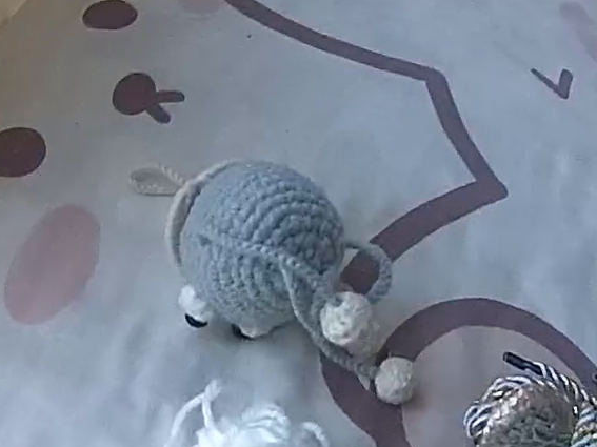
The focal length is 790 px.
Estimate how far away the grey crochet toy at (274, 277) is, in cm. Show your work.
Real size ~ 5.0 cm
Endpoints: (250, 337), (313, 183)
Apparent size = sqrt((313 - 250)**2 + (337 - 183)**2) = 166 px
Depth = focal length * real size / apparent size = 790 * 5.0 / 166 = 23.8 cm
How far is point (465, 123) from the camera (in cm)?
32.9
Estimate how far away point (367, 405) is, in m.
0.252
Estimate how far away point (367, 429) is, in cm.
24.8
